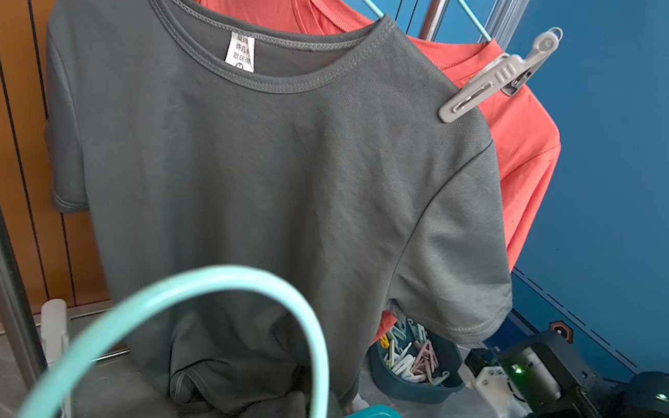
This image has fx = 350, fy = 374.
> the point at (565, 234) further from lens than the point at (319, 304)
yes
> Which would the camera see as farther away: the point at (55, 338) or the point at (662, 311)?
It would be the point at (662, 311).
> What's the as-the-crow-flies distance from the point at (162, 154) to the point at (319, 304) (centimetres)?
About 20.7 cm.
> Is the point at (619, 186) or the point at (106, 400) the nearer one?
Pretty sure it's the point at (106, 400).
